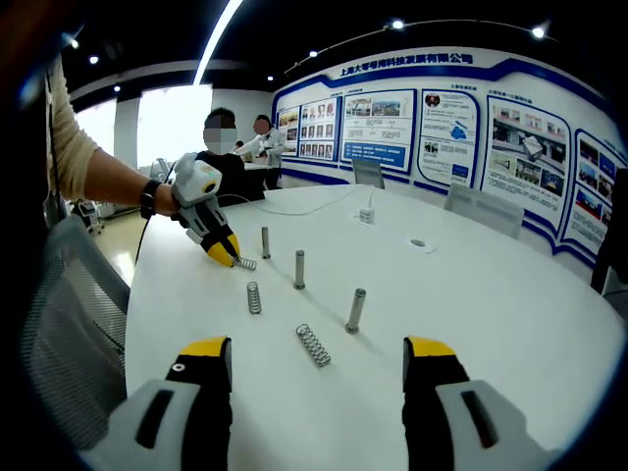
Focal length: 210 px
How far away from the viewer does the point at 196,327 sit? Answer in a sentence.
The estimated depth of the point at 196,327 from the camera is 7.9 inches.

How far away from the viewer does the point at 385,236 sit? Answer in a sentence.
The estimated depth of the point at 385,236 from the camera is 19.3 inches.

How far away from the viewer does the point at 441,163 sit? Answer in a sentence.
The estimated depth of the point at 441,163 from the camera is 69.0 inches.

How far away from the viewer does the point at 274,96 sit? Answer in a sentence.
The estimated depth of the point at 274,96 from the camera is 158.0 inches.

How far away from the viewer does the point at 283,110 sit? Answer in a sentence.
The estimated depth of the point at 283,110 from the camera is 150.2 inches.

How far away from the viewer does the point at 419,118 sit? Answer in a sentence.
The estimated depth of the point at 419,118 from the camera is 69.5 inches.

